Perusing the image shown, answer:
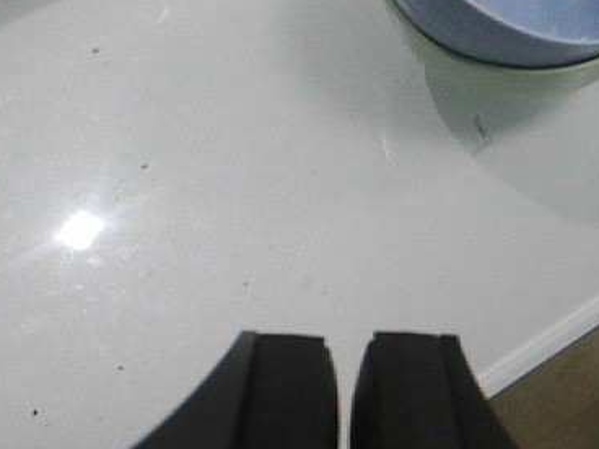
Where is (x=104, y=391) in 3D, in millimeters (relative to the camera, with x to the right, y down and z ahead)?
(-81, 70, 343)

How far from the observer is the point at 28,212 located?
1.255 feet

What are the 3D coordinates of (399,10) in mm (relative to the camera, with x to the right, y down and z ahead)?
(42, -91, 335)

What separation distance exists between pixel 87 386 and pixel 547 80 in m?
0.230

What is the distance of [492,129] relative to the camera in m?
0.376

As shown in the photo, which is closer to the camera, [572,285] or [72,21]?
[572,285]

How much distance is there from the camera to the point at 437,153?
37.4 centimetres

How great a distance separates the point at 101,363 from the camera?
1.142ft

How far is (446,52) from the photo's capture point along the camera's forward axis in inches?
12.81

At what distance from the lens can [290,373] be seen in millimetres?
104

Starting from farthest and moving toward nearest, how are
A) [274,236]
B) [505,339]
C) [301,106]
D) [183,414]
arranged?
[301,106], [274,236], [505,339], [183,414]

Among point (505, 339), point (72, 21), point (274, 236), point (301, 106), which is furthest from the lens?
point (72, 21)

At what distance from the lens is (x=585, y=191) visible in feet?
1.173

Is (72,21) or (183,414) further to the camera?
(72,21)

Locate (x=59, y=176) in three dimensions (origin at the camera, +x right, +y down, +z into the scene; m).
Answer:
(-0.114, -0.023, 0.389)

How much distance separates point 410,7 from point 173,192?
0.140 meters

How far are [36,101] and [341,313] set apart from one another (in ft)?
0.622

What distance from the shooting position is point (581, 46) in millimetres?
303

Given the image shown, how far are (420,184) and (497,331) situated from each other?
77mm

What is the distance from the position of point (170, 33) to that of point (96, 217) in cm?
10.8

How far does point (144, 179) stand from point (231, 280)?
69 millimetres

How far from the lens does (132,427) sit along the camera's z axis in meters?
0.335

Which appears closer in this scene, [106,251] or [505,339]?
[505,339]
